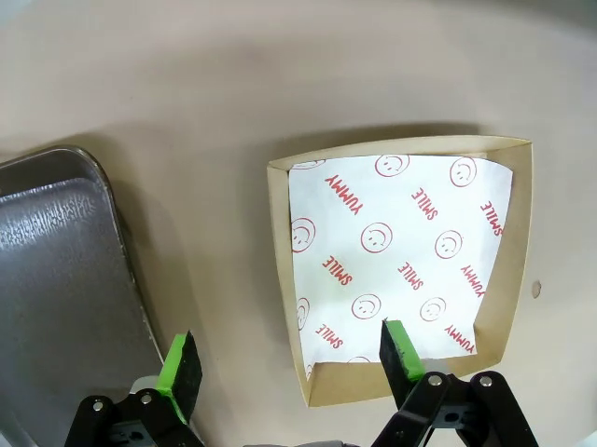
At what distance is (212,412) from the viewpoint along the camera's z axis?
0.726 ft

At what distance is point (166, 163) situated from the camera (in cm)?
16.4

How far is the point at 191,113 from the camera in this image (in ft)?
0.513

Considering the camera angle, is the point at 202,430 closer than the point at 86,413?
No

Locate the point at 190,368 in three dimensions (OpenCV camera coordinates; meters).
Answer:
(-0.040, 0.053, 0.116)

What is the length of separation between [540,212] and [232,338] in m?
0.214

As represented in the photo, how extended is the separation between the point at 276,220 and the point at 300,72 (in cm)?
7.3

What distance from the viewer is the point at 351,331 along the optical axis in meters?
0.198

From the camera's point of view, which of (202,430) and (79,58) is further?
(202,430)

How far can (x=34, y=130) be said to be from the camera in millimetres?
153

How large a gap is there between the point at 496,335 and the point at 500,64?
16.6cm

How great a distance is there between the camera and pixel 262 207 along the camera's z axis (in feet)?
0.567

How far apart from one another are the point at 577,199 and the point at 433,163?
0.128 m

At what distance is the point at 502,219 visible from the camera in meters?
0.168

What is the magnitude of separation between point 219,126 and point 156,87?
4.0 centimetres

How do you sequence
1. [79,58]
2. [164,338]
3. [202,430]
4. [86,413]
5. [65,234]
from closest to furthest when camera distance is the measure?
[86,413]
[79,58]
[65,234]
[164,338]
[202,430]

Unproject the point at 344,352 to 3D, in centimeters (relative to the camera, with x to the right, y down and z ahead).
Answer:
(3.0, 7.9, 20.1)

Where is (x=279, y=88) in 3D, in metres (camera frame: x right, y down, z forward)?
(-0.009, -0.068, 0.155)

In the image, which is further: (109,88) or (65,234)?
(65,234)

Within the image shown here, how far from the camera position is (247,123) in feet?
0.523

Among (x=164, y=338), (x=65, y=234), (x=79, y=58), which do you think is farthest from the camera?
(x=164, y=338)

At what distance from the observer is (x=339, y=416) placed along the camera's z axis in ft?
0.742

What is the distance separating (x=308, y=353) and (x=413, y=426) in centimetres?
12.4
